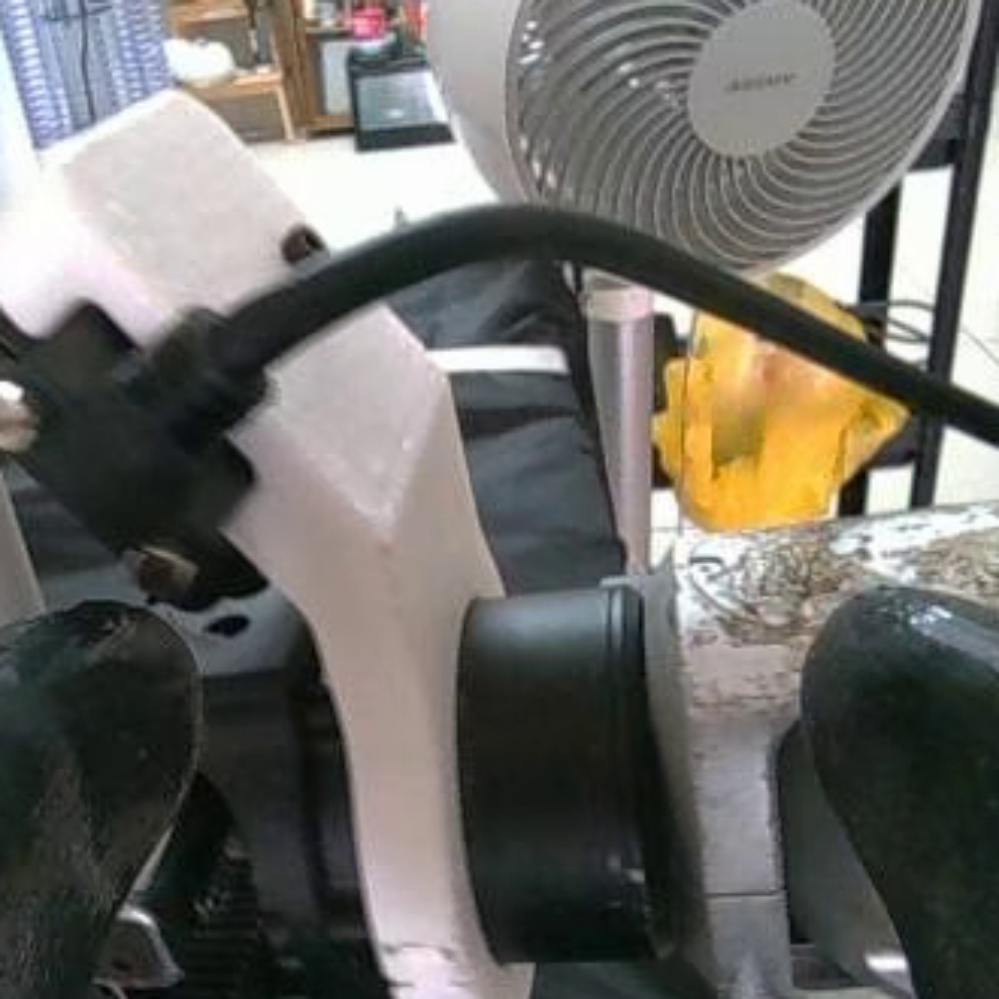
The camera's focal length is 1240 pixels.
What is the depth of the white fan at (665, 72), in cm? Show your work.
Actual size ≈ 22.9 cm
Opposite edges: (440, 72), (958, 72)
Apparent size = 958 - 440 = 518 px
Depth = focal length · actual size / apparent size = 1240 · 22.9 / 518 = 54.8 cm
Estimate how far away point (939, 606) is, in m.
0.091
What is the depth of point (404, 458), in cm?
12.3
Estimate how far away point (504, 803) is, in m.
0.129
